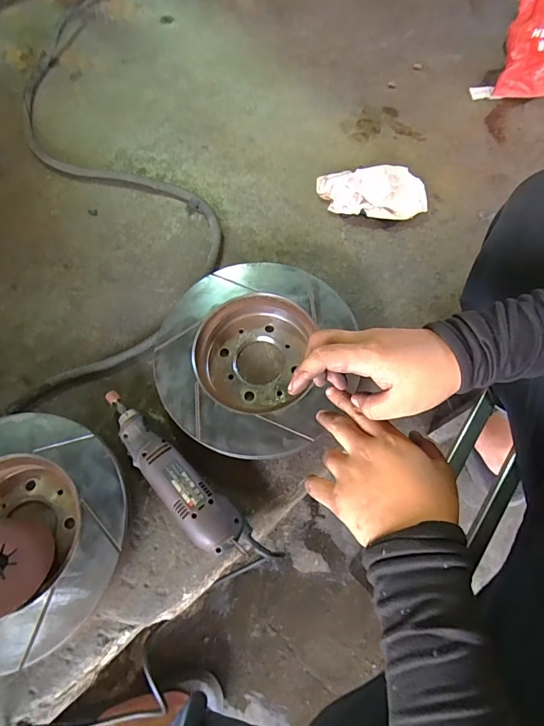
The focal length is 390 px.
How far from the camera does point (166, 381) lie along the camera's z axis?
1.561 feet

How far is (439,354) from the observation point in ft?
0.951

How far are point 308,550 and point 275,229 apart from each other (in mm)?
526

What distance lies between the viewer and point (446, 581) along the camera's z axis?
0.789 ft

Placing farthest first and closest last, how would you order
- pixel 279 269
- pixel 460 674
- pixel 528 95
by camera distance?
pixel 528 95 > pixel 279 269 > pixel 460 674

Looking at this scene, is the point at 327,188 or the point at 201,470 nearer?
the point at 201,470

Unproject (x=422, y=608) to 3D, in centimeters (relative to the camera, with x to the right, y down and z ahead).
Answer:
(9.0, 14.7, 23.3)

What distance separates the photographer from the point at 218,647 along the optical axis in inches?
23.74

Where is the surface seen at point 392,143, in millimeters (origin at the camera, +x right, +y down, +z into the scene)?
(203, -369, 657)

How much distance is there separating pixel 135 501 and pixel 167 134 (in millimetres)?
614

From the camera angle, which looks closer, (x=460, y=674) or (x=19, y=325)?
(x=460, y=674)

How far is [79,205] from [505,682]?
754 mm

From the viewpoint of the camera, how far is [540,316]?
288mm

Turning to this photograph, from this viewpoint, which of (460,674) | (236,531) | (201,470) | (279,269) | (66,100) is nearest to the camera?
(460,674)

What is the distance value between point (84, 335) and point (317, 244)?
0.365 meters

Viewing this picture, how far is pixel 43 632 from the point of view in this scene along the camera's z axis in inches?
15.12

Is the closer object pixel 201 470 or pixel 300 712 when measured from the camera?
pixel 201 470

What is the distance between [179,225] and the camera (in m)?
0.617

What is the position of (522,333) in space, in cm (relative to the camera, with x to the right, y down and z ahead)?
(18.4, -2.2, 28.6)

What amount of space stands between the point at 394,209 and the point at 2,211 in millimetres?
629

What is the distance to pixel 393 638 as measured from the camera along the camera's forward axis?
0.236 metres

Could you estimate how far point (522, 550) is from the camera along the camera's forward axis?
0.350 metres

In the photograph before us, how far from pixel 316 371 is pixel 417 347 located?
78 mm
